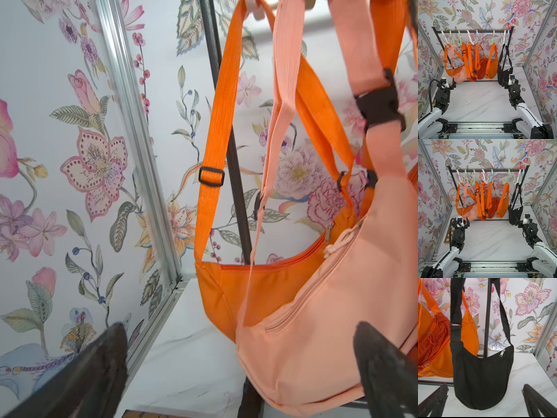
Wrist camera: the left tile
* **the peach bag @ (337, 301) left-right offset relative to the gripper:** 0.117 m to the right
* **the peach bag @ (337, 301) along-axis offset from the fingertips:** 0.143 m
